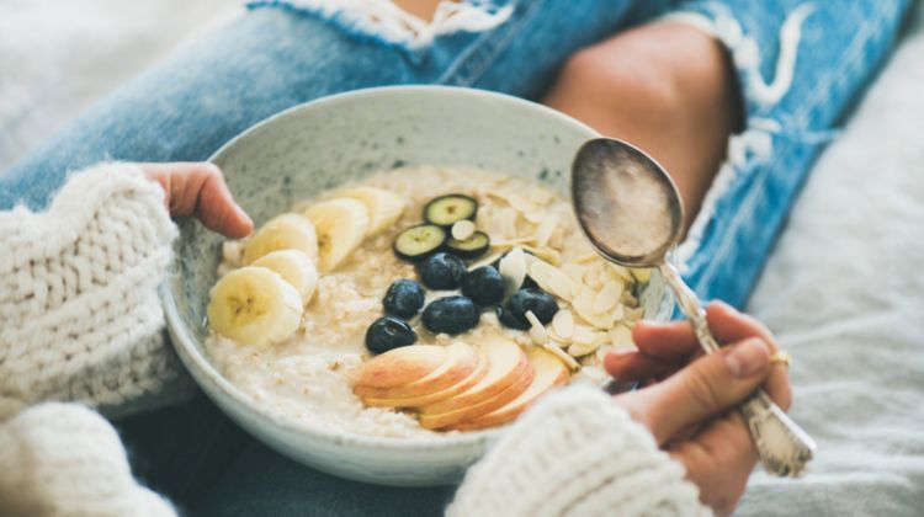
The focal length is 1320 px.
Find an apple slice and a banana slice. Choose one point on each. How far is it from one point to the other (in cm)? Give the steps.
Apple slice: at (437, 394), depth ~ 45.6 cm
Banana slice: at (254, 307), depth ~ 48.4 cm
Gap in the image plane ~ 7.4 cm
Depth gap = 48.4 - 45.6 = 2.8 cm
Total distance = sqrt(gap in the image plane**2 + depth gap**2) = sqrt(7.4**2 + 2.8**2) = 7.9 cm
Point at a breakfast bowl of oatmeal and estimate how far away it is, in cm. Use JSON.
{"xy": [399, 282], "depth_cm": 49.8}
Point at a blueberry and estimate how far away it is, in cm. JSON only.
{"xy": [451, 315], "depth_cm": 48.6}
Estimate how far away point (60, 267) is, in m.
0.451
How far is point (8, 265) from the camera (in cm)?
44.6
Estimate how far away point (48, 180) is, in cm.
53.8
